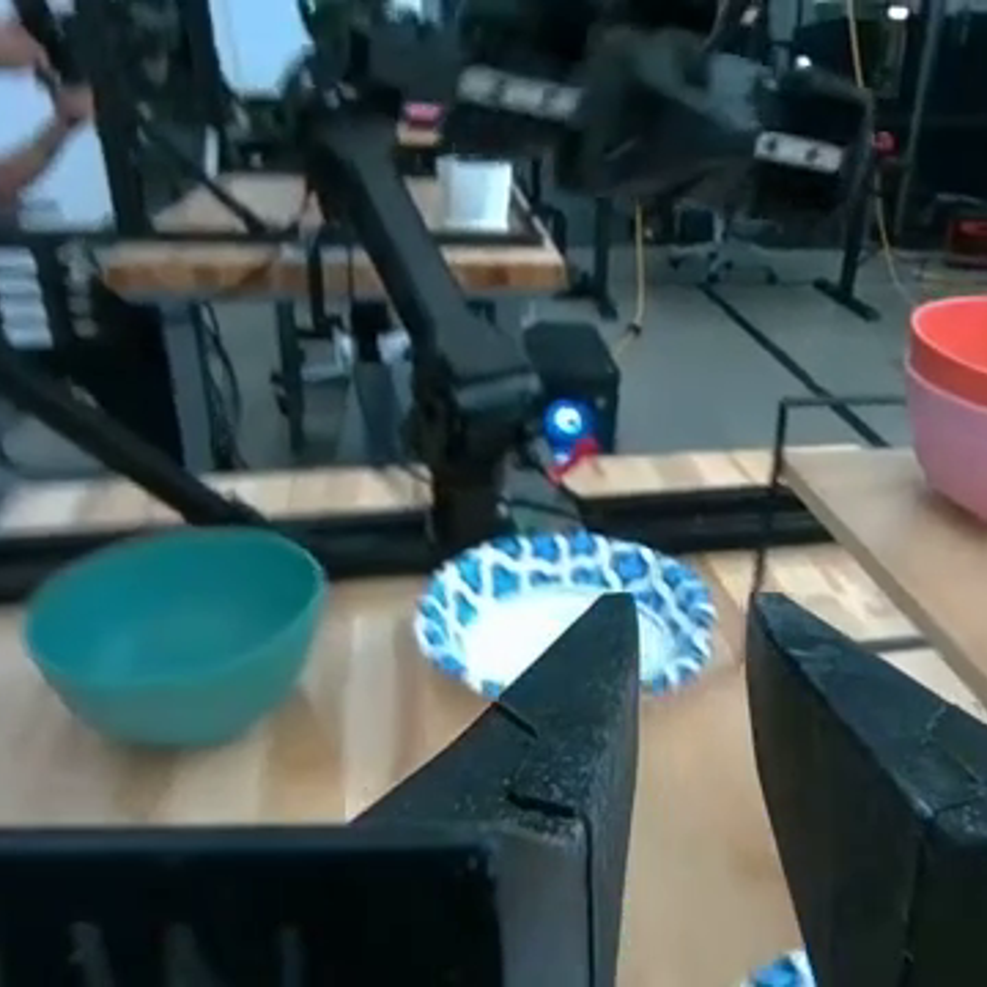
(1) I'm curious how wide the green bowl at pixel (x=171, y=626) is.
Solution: 15 cm
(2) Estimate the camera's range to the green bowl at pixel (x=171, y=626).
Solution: 55 cm
